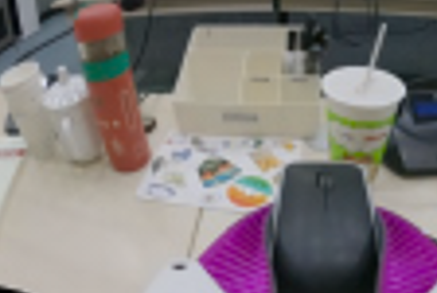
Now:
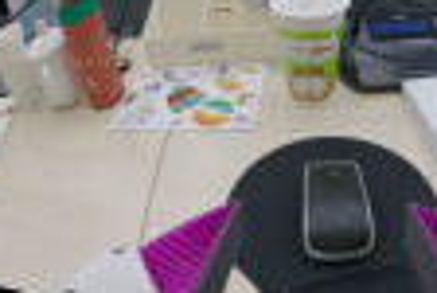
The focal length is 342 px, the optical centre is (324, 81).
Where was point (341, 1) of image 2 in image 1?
[397, 90]
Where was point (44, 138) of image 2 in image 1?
[60, 194]
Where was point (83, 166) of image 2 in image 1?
[106, 234]
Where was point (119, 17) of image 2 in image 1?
[134, 59]
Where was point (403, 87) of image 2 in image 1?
out of view
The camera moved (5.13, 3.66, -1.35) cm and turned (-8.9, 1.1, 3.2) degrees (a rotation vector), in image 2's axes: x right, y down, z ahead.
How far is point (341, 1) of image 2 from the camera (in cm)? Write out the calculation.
In image 1: (397, 90)
Lens distortion: small
Corrected for the turn = (397, 90) rotated by (8.9, -1.1, -3.2) degrees = (390, 33)
Shift in x = 390 - 341 = 49 px
Pixels from centre = 390 - 324 = 66 px
Depth = (focal length · move right - pixels from centre · move ahead) / shift = (342 · 5.13 - 66 · (-1.35)) / 49 = (1754.46 - (-89.1)) / 49 = 1843.56 / 49 = 37.6 cm
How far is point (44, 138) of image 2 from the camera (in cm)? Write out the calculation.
In image 1: (60, 194)
Lens distortion: too large to triangulate
Estimated depth ≈ 36.8 cm
